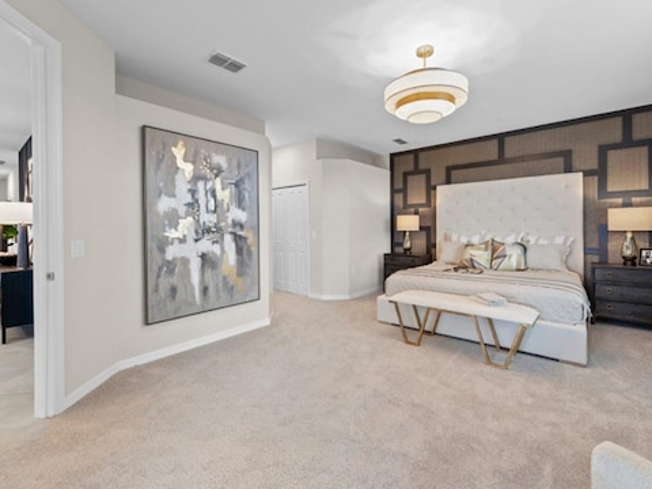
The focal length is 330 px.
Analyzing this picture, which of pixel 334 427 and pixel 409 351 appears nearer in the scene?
pixel 334 427

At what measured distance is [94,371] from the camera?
256 centimetres

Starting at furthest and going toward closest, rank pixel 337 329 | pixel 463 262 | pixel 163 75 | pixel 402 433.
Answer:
1. pixel 463 262
2. pixel 337 329
3. pixel 163 75
4. pixel 402 433

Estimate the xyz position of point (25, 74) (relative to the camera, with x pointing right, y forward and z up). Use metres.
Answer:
(-3.00, 3.21, 1.70)

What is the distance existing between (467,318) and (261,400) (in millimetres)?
2354

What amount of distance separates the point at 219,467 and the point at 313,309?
3.45m

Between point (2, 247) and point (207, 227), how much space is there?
11.3 ft

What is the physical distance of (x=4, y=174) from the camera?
8.36 metres

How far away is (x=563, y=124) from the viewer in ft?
16.3

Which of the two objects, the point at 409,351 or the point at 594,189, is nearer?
the point at 409,351

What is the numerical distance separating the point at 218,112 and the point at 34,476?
3839 millimetres

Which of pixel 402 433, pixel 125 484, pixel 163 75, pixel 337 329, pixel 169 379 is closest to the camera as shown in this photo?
pixel 125 484

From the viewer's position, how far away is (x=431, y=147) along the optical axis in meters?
6.23

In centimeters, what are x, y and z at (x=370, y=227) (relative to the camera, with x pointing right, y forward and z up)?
(83, 637, 32)

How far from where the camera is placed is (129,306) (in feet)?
9.71

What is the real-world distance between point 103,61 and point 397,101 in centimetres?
249

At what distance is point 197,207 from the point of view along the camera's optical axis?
3.43 m

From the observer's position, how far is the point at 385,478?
1683 mm

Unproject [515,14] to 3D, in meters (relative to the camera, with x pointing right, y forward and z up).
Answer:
(1.40, 2.52, 1.71)

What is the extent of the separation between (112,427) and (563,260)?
541 centimetres

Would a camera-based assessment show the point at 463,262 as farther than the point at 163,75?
Yes

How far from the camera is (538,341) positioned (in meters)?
3.23

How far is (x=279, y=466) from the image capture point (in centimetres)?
175
